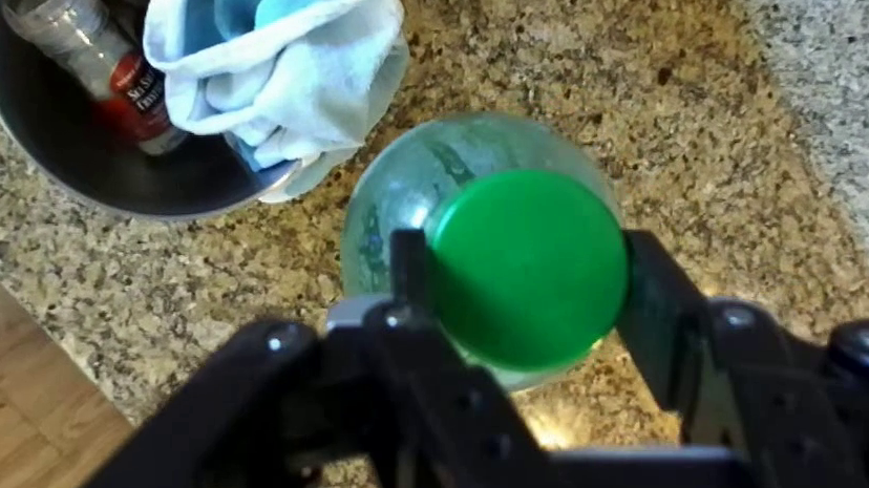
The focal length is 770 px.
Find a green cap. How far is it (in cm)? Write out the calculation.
Location: (529, 276)
Opposite edges: (523, 170), (534, 372)
Size in pixels = √((534 − 523)² + (372 − 170)²) = 202 px
Physical size ≈ 4.0 cm
Depth = focal length × physical size / size in pixels = 770 × 4.0 / 202 = 15.2 cm
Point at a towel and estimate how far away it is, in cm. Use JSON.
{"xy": [277, 52], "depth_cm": 40.5}
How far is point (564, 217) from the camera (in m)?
0.154
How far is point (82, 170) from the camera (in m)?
0.430
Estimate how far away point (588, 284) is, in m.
0.154
